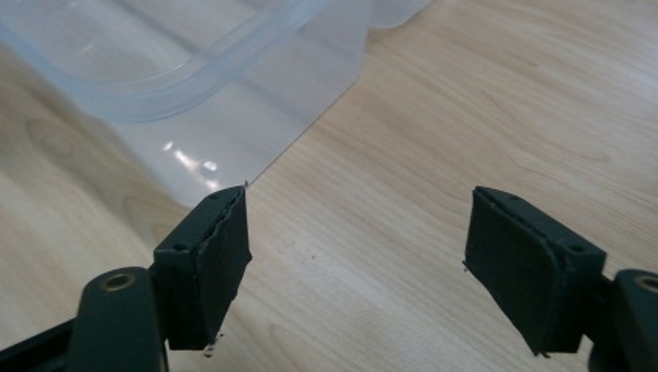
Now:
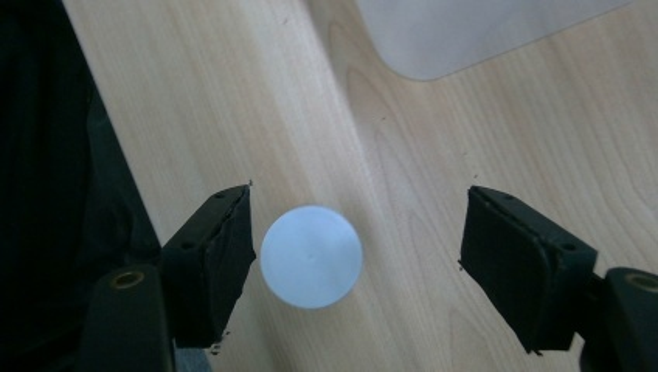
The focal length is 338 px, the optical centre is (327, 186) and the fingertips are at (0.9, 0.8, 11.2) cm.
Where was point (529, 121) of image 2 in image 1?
[334, 189]
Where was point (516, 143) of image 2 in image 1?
[332, 211]
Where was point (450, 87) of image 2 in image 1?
[252, 196]
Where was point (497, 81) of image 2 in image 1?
[290, 173]
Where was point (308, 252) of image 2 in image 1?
out of view
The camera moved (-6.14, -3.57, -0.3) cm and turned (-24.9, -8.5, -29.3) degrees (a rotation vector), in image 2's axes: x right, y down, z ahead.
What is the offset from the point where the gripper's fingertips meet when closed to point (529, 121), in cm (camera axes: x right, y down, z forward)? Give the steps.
In image 1: (334, 189)
Lens distortion: small
With the camera's turn undone = (334, 189) rotated by (24.9, 8.5, 29.3) degrees = (424, 56)
Parallax in x = 424 - 529 = -105 px
Pixels from centre = 424 - 327 = 97 px
Depth = (focal length * move right - pixels from centre * move ahead) / parallax = (338 * (-6.14) - 97 * (-0.3)) / (-105) = (-2075.32 - (-29.1)) / (-105) = -2046.22 / (-105) = 19.5 cm
Right of the camera: about 11.8 cm
Down from the camera: about -3.8 cm
Offset = (right, down, depth) - fingertips = (11.8, -3.8, 19.5) - (0.9, 0.8, 11.2) = (10.9, -4.6, 8.3) cm
Between the fingers? no
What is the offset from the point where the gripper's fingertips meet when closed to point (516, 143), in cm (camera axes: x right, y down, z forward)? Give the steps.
In image 1: (332, 211)
Lens distortion: small
With the camera's turn undone = (332, 211) rotated by (24.9, 8.5, 29.3) degrees = (408, 77)
Parallax in x = 408 - 516 = -108 px
Pixels from centre = 408 - 327 = 81 px
Depth = (focal length * move right - pixels from centre * move ahead) / parallax = (338 * (-6.14) - 81 * (-0.3)) / (-108) = (-2075.32 - (-24.3)) / (-108) = -2051.02 / (-108) = 19.0 cm
Right of the camera = (x - centre x) * depth / focal length = (516 - 327) * 19.0 / 338 = 10.6 cm
Down from the camera = (y - centre y) * depth / focal length = (143 - 186) * 19.0 / 338 = -2.4 cm
Offset = (right, down, depth) - fingertips = (10.6, -2.4, 19.0) - (0.9, 0.8, 11.2) = (9.7, -3.2, 7.8) cm
Between the fingers? no
